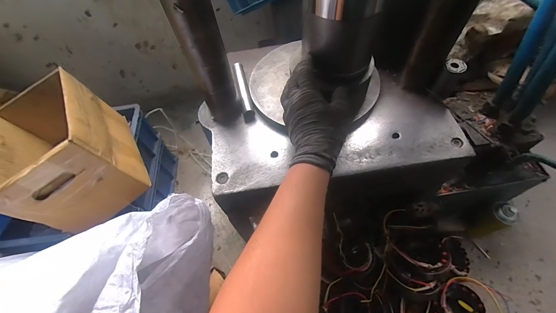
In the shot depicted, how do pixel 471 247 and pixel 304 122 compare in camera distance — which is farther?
pixel 471 247

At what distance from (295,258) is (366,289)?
0.481 m

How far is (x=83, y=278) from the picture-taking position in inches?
12.93

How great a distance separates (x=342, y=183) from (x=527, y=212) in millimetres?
599

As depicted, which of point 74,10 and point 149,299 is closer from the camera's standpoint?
point 149,299

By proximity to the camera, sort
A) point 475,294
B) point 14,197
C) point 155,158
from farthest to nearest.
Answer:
1. point 155,158
2. point 475,294
3. point 14,197

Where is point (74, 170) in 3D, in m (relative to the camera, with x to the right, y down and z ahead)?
(-0.371, 0.026, 0.460)

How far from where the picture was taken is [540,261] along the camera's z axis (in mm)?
729

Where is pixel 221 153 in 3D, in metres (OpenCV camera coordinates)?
(-0.106, -0.005, 0.471)

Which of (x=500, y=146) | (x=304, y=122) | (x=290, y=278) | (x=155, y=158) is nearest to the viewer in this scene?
(x=290, y=278)

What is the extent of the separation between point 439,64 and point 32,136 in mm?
910

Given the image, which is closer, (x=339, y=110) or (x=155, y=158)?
(x=339, y=110)

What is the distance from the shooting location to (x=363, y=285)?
649 mm

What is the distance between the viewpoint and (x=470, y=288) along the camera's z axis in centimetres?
68.7

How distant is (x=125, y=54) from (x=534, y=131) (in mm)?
1284

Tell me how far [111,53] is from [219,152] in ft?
2.833

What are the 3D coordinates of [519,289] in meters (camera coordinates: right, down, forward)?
(0.667, 0.369, 0.699)

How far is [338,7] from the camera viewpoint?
338 mm

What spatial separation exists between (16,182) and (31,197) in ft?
0.138

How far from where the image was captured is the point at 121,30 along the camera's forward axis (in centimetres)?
88.8

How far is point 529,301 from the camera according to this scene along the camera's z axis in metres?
0.686

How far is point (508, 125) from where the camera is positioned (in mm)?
520

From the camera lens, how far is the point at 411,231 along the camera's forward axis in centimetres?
71.6
